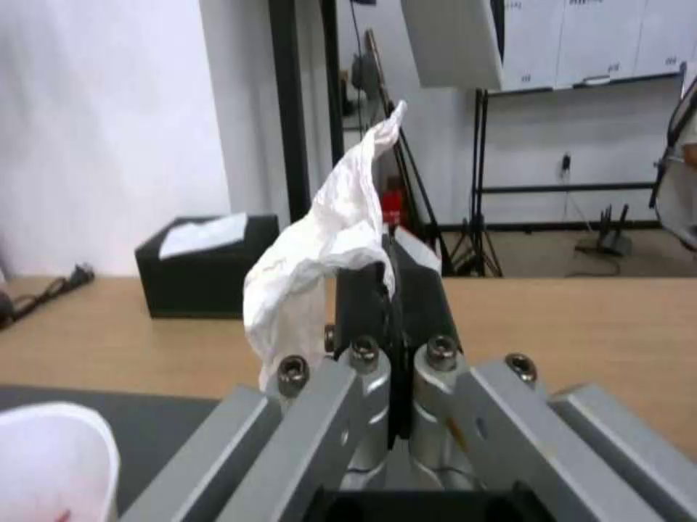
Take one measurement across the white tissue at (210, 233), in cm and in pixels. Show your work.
True span ≈ 12.6 cm
Edges: (162, 243), (245, 226)
Apparent span = √((245 − 162)² + (243 − 226)²) = 85 px
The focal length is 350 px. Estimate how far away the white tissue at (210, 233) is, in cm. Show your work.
Depth = focal length × true span ÷ apparent span = 350 × 12.6 ÷ 85 = 51.9 cm
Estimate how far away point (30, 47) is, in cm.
59.5
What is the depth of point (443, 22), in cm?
143.9
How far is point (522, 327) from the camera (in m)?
0.497
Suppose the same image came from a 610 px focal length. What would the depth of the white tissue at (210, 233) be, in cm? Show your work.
Depth = focal length × true span ÷ apparent span = 610 × 12.6 ÷ 85 = 90.4 cm
